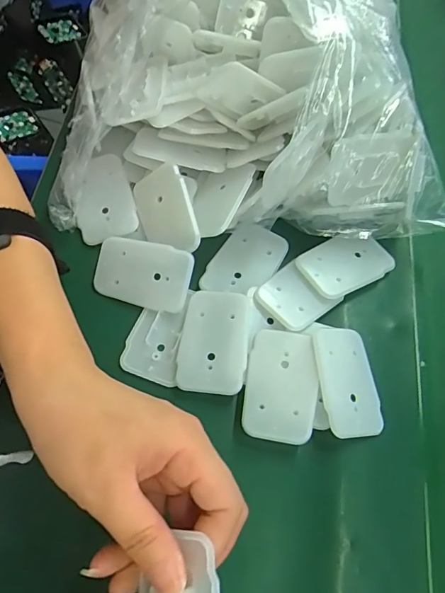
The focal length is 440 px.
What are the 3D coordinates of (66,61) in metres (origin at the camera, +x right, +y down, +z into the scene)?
(-0.209, -0.315, 0.591)

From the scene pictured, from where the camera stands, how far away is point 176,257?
11.86 inches

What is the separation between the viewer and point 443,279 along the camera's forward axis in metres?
0.34

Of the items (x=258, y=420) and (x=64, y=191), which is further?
(x=64, y=191)

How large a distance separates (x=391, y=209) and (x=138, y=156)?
7.15 inches

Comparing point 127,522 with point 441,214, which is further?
point 441,214

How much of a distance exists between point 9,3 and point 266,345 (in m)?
0.61

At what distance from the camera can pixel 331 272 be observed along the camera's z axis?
0.31 metres

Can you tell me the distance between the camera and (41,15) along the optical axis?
0.63m

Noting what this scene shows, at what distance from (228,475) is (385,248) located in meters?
0.20

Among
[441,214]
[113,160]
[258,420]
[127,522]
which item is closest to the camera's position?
[127,522]

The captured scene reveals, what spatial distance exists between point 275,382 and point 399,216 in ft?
0.48

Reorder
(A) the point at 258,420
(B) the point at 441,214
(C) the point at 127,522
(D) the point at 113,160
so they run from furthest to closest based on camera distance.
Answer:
(D) the point at 113,160 → (B) the point at 441,214 → (A) the point at 258,420 → (C) the point at 127,522

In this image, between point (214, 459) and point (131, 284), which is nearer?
point (214, 459)

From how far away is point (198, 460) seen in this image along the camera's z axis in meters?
0.20

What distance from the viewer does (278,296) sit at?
0.30 meters

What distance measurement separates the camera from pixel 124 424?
0.634 ft

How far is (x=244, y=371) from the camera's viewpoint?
282 millimetres

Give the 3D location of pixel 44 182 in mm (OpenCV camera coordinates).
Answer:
(-129, -83, 320)

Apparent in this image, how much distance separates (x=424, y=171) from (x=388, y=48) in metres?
0.08

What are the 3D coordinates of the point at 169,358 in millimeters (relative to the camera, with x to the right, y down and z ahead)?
(-35, 41, 293)

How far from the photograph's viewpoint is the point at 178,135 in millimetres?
323

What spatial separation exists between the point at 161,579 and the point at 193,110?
0.28 metres
